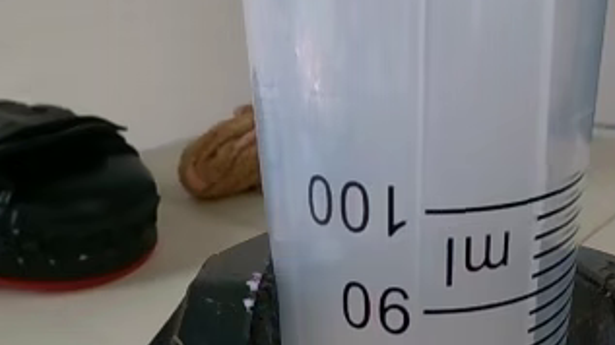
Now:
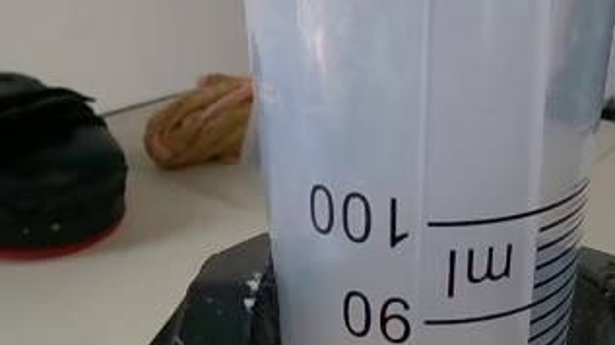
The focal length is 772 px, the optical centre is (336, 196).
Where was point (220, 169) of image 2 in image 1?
[255, 199]
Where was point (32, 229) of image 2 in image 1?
[59, 260]
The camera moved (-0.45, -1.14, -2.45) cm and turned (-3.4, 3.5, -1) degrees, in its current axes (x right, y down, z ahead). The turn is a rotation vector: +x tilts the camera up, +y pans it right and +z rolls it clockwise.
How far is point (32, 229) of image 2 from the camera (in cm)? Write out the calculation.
Match in image 1: (59, 260)
Lens distortion: small
Without the rotation = (59, 260) rotated by (3.4, -3.5, 1) degrees = (5, 210)
Disparity in x = 5 − 32 = -27 px
Pixels from centre = 5 − 336 = -331 px
Depth = (focal length × move right − pixels from centre × move ahead) / disparity = (772 × (-0.45) − (-331) × (-2.45)) / (-27) = (-347.4 − 810.95) / (-27) = -1158.35 / (-27) = 42.9 cm
